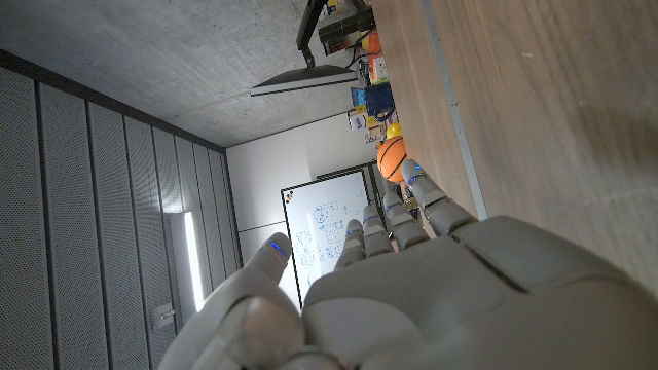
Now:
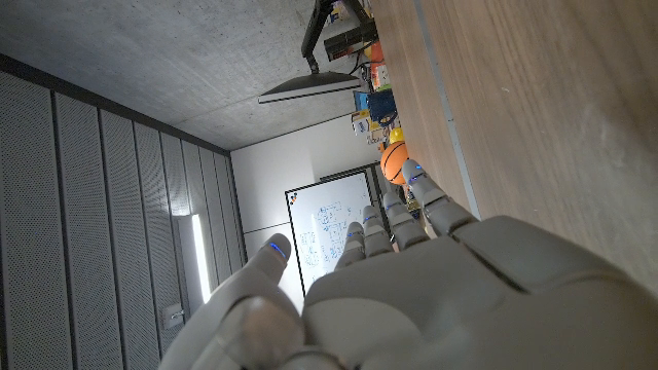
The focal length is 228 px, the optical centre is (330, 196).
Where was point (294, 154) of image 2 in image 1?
[290, 152]
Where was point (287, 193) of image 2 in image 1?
[283, 191]
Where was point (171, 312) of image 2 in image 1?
[161, 312]
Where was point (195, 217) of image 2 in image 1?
[188, 214]
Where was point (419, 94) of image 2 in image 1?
[418, 80]
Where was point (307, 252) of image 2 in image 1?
[303, 251]
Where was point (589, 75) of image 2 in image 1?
out of view
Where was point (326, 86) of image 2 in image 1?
[321, 79]
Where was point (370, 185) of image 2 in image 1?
[367, 184]
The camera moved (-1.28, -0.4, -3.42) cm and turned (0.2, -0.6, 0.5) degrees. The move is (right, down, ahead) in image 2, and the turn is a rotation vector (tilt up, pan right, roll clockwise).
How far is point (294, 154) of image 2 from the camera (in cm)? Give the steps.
In image 1: (290, 152)
Lens distortion: small
With the camera's turn undone = (290, 152) rotated by (-0.2, 0.6, -0.5) degrees = (292, 153)
Shift in x = 292 − 294 = -2 px, too small to triangulate
Depth by eye ≈ 237.0 cm
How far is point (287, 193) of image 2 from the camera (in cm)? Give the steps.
In image 1: (283, 191)
Lens distortion: small
With the camera's turn undone = (283, 191) rotated by (-0.2, 0.6, -0.5) degrees = (285, 192)
Shift in x = 285 − 287 = -2 px, too small to triangulate
Depth by eye ≈ 208.0 cm
